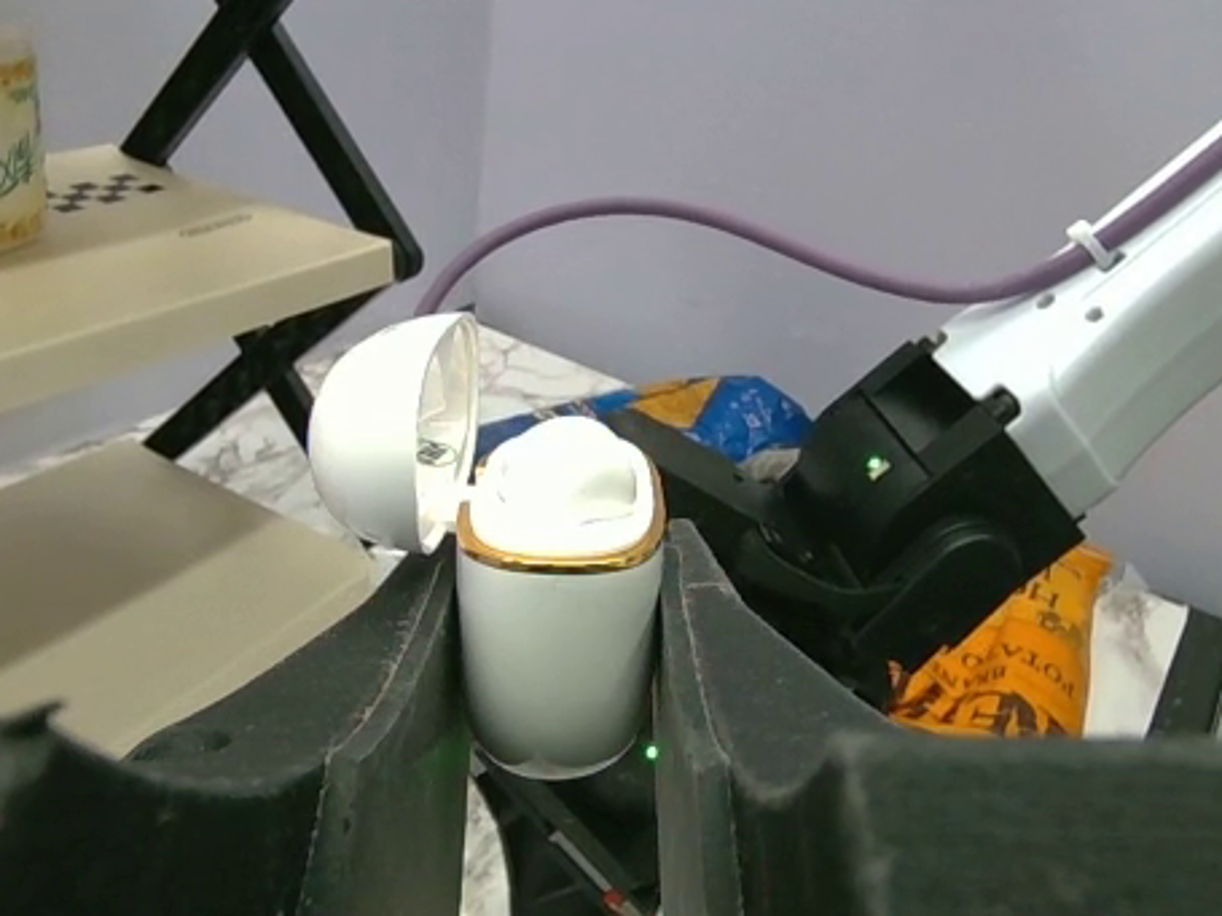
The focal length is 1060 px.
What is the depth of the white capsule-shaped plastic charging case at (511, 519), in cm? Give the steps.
Real span ≈ 5.1 cm
Endpoints: (388, 328), (641, 721)
Span in the image = √((641 − 388)² + (721 − 328)²) = 467 px
Depth = focal length × real span / span in the image = 1060 × 5.1 / 467 = 11.6 cm
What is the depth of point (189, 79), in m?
0.586
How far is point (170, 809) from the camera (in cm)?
4.2
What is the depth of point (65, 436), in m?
0.757
